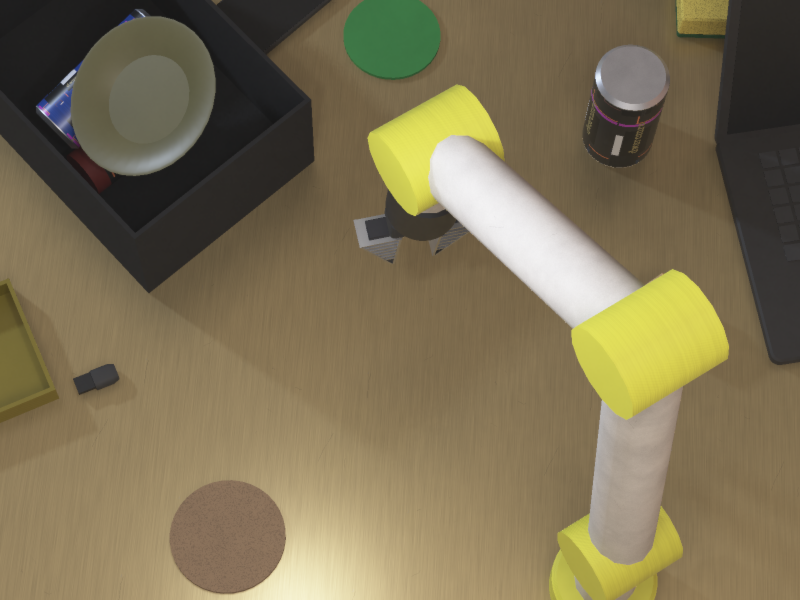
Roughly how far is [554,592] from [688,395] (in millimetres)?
229

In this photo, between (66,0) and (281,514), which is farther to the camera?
(66,0)

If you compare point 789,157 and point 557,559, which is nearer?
point 557,559

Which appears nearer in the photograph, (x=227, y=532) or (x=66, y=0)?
(x=227, y=532)

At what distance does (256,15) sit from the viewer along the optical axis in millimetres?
1892

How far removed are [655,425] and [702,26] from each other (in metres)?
0.681

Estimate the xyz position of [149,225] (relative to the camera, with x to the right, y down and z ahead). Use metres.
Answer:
(-0.213, -0.063, 1.684)

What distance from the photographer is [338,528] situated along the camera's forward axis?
67.29 inches

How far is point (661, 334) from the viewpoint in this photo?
4.006 feet

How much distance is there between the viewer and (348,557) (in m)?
1.700

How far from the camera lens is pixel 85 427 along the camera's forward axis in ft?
5.710

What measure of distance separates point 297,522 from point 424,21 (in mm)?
509

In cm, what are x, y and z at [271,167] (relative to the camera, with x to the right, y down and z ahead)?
(-11.6, -11.9, 178.0)

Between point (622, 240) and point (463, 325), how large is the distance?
0.558ft

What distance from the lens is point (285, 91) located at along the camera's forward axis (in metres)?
1.760

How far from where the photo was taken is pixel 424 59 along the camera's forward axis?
1882 millimetres

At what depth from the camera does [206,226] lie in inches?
69.76
